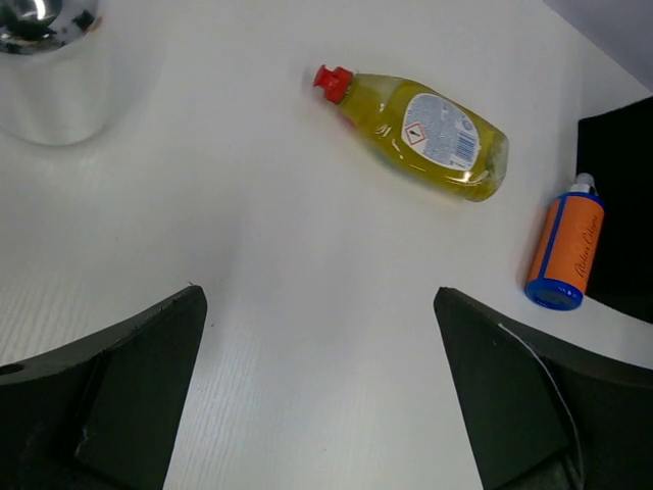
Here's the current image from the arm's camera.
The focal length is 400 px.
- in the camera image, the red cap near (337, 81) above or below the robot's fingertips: above
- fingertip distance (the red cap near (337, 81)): 10 in
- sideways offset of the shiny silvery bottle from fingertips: 5 in left
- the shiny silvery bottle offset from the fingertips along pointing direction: 4 in
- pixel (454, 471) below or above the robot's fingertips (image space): below
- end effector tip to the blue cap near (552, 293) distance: 15 in
